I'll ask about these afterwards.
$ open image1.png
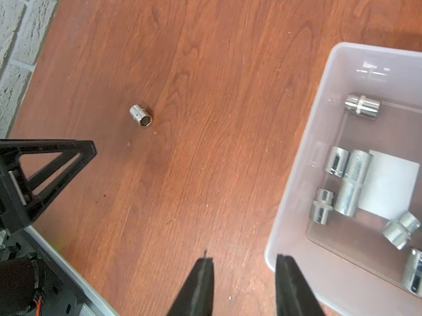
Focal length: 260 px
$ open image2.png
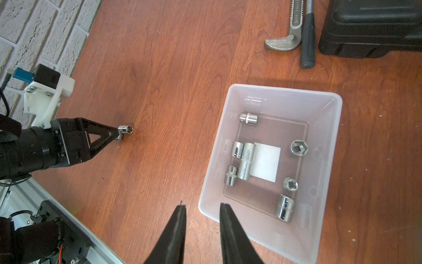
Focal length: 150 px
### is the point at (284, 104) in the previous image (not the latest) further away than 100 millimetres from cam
Yes.

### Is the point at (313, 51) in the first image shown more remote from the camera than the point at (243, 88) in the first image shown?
No.

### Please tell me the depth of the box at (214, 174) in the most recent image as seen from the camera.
Approx. 182 millimetres.

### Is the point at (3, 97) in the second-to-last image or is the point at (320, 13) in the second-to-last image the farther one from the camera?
The point at (3, 97) in the second-to-last image.

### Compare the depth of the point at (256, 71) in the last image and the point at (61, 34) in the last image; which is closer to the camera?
The point at (256, 71) in the last image.

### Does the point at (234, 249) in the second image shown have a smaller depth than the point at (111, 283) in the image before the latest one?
Yes.

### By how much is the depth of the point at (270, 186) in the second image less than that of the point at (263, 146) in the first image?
48 millimetres.

